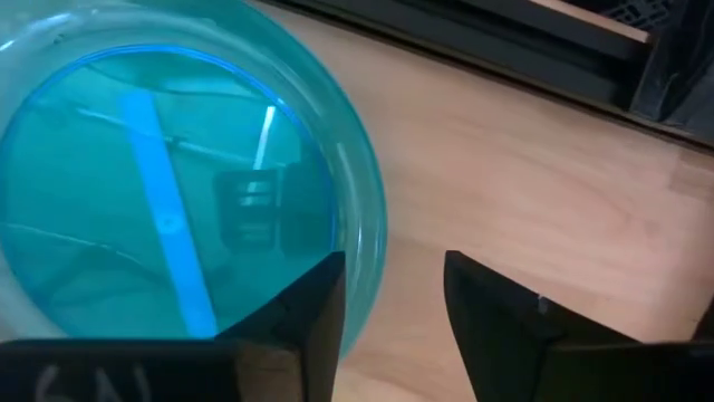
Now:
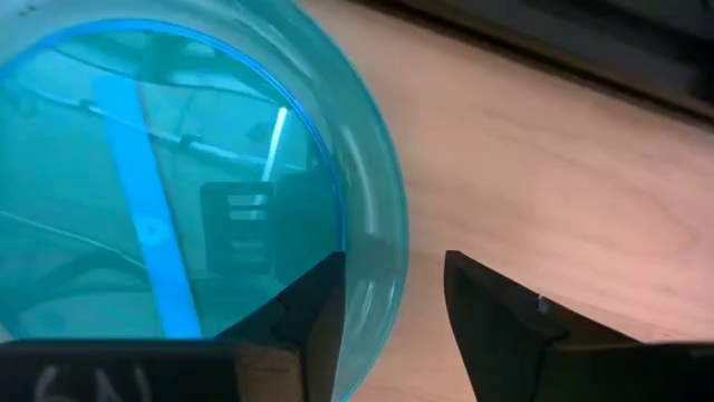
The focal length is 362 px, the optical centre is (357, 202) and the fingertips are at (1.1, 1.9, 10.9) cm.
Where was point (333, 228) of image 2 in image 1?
[323, 216]
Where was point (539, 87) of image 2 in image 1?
[496, 96]
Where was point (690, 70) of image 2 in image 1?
[611, 84]
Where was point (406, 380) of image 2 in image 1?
[391, 346]
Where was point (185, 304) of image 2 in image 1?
[200, 291]
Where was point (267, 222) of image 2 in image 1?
[271, 208]
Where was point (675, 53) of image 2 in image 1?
[599, 70]
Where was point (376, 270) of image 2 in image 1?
[361, 250]
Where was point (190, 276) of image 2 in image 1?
[203, 265]
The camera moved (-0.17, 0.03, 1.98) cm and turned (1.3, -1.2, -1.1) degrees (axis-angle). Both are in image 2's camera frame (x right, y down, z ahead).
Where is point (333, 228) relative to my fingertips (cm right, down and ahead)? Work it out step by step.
In image 1: (323, 216)
Lens distortion: small
Corrected for the turn = (323, 216) rotated by (-1.3, 1.2, 1.1) degrees = (330, 224)
Shift in y = 224 - 228 = -4 px, too small to triangulate
Depth by eye ~ 11.2 cm
Right of the camera = (x - centre x) * depth / focal length = (333 - 357) * 11.2 / 362 = -0.7 cm
Down from the camera = (y - centre y) * depth / focal length = (228 - 202) * 11.2 / 362 = 0.8 cm
Offset = (right, down, depth) - fingertips = (-0.7, 0.8, 11.2) - (1.1, 1.9, 10.9) = (-1.8, -1.1, 0.3) cm
If I closed now, would that point be between the fingertips? maybe
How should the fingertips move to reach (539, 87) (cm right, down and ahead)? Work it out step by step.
In image 1: (496, 96)
Lens distortion: small
Corrected for the turn = (496, 96) rotated by (-1.3, 1.2, 1.1) degrees = (506, 107)
Shift in x = 506 - 539 = -33 px
Pixels from centre = 506 - 357 = 149 px
Depth = (focal length * move right - pixels from centre * move ahead) / shift = (362 * (-0.17) - 149 * 1.98) / (-33) = (-61.54 - 295.02) / (-33) = -356.56 / (-33) = 10.8 cm
Right of the camera = (x - centre x) * depth / focal length = (539 - 357) * 10.8 / 362 = 5.4 cm
Down from the camera = (y - centre y) * depth / focal length = (87 - 202) * 10.8 / 362 = -3.4 cm
Offset = (right, down, depth) - fingertips = (5.4, -3.4, 10.8) - (1.1, 1.9, 10.9) = (4.3, -5.3, -0.1) cm
If I closed now, would that point be between the fingertips? no
